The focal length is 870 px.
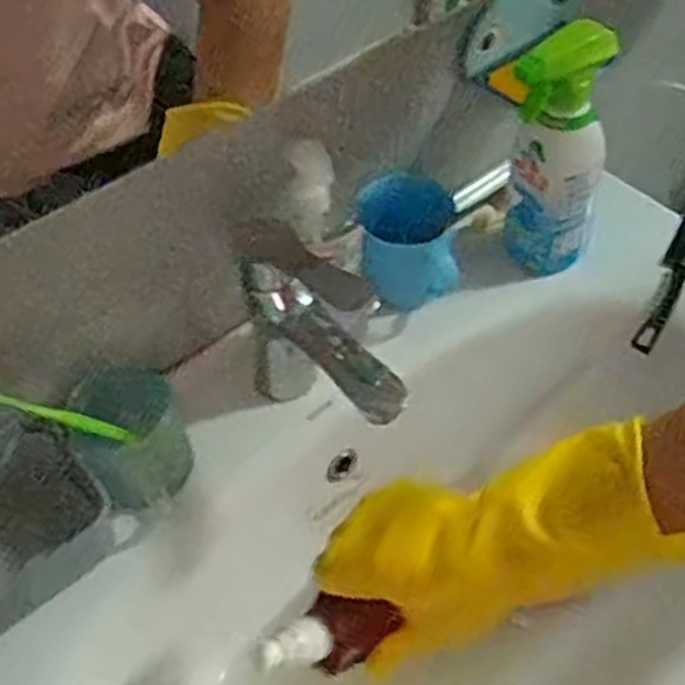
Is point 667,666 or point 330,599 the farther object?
point 667,666

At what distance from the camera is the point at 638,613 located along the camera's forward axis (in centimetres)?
61.7

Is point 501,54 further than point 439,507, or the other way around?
point 501,54

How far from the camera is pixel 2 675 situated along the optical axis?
60.6 cm

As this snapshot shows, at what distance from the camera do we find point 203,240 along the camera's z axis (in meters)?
0.72

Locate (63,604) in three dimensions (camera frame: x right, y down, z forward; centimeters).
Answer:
(-20.1, 18.8, 63.6)

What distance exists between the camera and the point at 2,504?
63.3 cm

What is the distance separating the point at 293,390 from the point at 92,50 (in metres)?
0.40

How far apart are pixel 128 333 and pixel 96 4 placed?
332 mm

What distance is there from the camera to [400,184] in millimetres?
726

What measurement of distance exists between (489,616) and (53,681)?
316 mm

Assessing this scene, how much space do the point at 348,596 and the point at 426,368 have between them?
0.966 ft

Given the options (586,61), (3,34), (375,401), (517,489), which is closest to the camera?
(517,489)

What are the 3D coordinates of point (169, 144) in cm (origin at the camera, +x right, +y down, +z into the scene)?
(-13.7, -15.7, 68.6)

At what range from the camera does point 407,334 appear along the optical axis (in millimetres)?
762

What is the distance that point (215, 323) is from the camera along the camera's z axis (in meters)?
0.74

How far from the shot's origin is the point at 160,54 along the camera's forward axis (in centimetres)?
87.1

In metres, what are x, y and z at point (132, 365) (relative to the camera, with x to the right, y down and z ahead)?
(-0.172, 0.019, 0.718)

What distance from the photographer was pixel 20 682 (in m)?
0.60

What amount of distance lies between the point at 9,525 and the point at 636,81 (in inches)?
41.47

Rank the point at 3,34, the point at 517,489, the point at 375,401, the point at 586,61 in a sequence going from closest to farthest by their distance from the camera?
1. the point at 517,489
2. the point at 375,401
3. the point at 586,61
4. the point at 3,34

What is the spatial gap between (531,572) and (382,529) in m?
0.09

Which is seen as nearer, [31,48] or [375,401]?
[375,401]
